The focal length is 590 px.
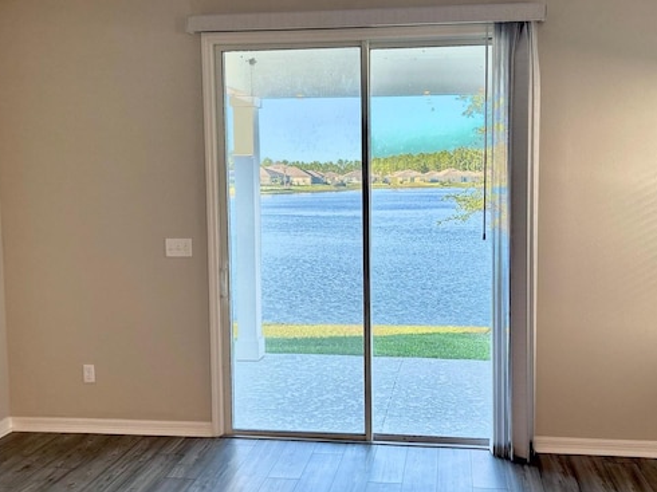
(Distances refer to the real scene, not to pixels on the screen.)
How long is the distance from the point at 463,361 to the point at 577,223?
1.01 m

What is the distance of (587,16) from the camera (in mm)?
2952

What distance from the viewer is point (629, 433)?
3.14 metres

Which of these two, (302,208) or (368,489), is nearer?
(368,489)

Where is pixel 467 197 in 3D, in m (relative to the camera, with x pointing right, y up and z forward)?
(0.77, 0.27, 3.22)

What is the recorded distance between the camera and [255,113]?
340 cm

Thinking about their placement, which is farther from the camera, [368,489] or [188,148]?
[188,148]

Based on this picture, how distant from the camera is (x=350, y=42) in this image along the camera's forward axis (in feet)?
10.5

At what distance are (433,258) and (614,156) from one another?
1.10 m

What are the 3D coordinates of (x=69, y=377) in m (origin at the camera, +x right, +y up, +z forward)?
(-1.57, -0.80, 3.71)

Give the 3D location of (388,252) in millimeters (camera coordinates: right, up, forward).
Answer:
(342, -37, 3340)

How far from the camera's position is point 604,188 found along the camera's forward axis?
9.92ft

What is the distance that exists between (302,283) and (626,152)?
1.93 meters

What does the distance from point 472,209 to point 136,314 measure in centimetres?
207

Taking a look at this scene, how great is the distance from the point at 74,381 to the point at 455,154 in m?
2.65

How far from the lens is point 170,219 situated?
3.49 meters

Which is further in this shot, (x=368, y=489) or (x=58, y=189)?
(x=58, y=189)

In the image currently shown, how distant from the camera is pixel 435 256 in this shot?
10.8 ft

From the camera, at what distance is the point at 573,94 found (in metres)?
3.00

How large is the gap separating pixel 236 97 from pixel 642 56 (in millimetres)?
2221

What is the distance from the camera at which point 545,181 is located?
10.1 ft
